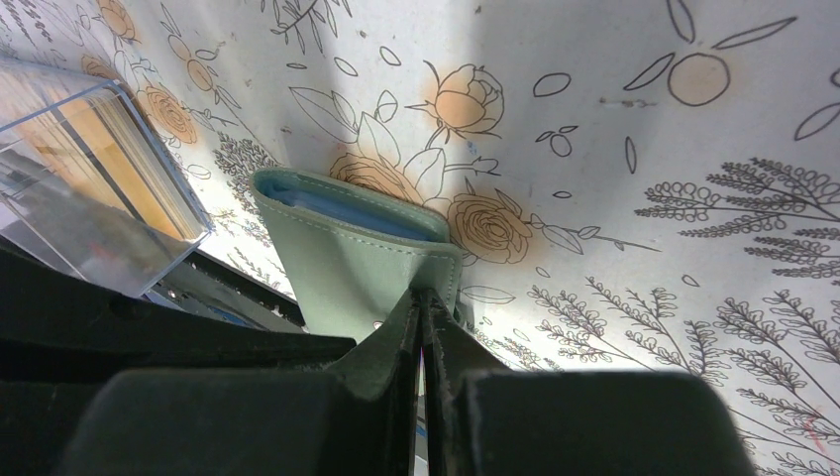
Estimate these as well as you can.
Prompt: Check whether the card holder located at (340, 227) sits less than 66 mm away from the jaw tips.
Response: Yes

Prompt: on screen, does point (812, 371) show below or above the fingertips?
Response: Below

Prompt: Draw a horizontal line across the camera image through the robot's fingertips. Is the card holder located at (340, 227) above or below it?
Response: Above

